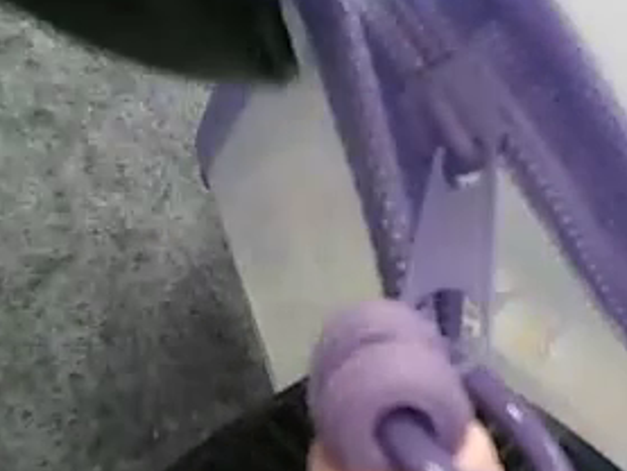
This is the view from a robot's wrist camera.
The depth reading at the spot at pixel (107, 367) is 0.274 m.
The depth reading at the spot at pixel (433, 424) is 0.093 m.
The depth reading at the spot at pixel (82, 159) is 0.292 m.
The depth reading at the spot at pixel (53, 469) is 0.256 m.
